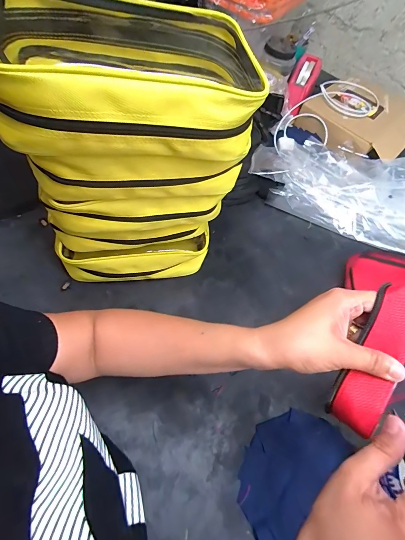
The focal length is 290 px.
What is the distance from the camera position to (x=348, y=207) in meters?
0.64

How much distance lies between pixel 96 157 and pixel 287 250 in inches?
17.30

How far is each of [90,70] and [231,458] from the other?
0.48 metres

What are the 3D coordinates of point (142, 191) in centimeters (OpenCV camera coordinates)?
(-7.0, -9.3, 33.5)

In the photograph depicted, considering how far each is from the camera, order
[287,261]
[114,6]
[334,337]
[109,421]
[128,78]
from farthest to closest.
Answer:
1. [287,261]
2. [109,421]
3. [114,6]
4. [334,337]
5. [128,78]

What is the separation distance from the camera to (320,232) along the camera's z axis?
2.074 ft

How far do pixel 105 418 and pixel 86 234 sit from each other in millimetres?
257

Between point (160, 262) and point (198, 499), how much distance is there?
1.065 feet

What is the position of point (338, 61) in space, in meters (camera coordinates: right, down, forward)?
(0.470, -0.724, 0.940)

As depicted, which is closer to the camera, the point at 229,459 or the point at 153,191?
the point at 153,191

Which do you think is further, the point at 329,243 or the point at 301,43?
the point at 301,43

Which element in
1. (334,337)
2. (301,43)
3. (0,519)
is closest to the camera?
(0,519)

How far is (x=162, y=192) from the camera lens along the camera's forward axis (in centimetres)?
34.3

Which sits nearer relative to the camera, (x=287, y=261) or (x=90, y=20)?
(x=90, y=20)

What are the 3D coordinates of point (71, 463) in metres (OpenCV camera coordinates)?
(-0.101, 0.148, 0.244)

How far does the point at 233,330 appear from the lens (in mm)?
286

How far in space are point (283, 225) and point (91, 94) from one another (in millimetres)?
501

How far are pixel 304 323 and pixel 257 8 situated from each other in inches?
30.88

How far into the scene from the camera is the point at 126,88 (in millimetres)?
215

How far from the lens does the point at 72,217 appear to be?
377mm

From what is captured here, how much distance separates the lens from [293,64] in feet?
2.48

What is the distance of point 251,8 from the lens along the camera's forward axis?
0.66m

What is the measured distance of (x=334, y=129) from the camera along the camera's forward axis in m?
0.71
